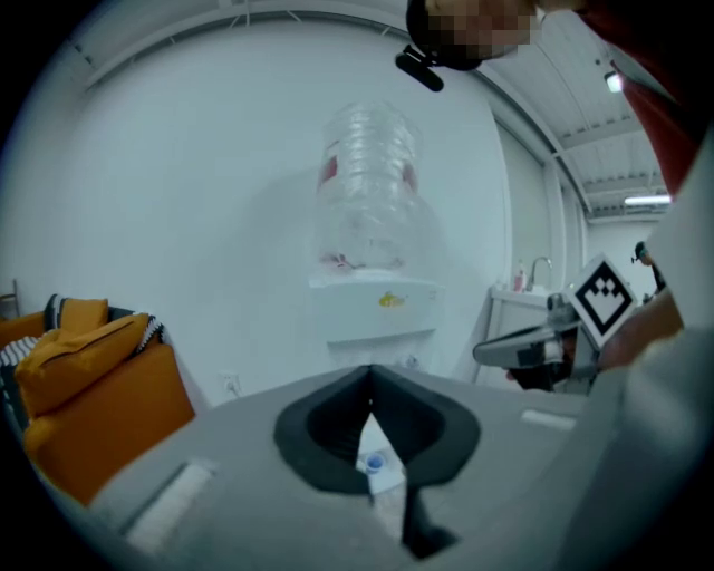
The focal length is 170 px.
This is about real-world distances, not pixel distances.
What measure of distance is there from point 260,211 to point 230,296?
0.334 meters

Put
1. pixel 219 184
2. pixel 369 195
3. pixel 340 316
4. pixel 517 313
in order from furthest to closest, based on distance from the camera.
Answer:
pixel 517 313 → pixel 219 184 → pixel 369 195 → pixel 340 316

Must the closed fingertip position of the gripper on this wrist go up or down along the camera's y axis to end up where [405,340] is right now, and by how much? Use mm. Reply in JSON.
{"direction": "down", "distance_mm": 70}

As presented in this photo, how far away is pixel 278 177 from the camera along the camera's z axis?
531 mm

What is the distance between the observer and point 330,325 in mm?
283

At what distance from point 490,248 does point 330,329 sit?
1.015m

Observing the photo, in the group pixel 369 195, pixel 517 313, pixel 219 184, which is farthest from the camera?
pixel 517 313

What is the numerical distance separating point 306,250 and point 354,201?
12.83 inches

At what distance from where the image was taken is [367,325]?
0.304m

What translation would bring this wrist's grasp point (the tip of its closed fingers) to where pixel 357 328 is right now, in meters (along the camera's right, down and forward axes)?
(-0.020, 0.030, 0.189)

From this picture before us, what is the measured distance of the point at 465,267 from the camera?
79.4 centimetres

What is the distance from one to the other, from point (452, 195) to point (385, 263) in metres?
0.639

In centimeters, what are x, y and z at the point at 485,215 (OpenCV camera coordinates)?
(70.1, -38.9, 81.3)

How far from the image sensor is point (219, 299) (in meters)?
0.519

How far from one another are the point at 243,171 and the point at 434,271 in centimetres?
90.2

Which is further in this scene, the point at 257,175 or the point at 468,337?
the point at 468,337

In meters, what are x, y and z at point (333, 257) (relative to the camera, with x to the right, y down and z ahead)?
(-0.069, -0.057, 0.364)

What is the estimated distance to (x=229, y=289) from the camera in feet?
1.731

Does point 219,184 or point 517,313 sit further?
point 517,313

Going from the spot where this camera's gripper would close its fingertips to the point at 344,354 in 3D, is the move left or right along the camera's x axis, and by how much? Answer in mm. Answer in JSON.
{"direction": "left", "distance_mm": 46}

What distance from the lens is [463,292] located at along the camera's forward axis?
2.653 feet

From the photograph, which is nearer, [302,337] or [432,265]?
[302,337]

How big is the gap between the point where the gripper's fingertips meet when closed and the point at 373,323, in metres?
0.199

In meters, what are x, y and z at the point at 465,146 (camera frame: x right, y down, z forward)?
(0.593, -0.801, 0.735)

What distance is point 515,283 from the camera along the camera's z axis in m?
0.840

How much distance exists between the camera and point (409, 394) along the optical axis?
6.8cm

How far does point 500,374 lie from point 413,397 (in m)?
1.200
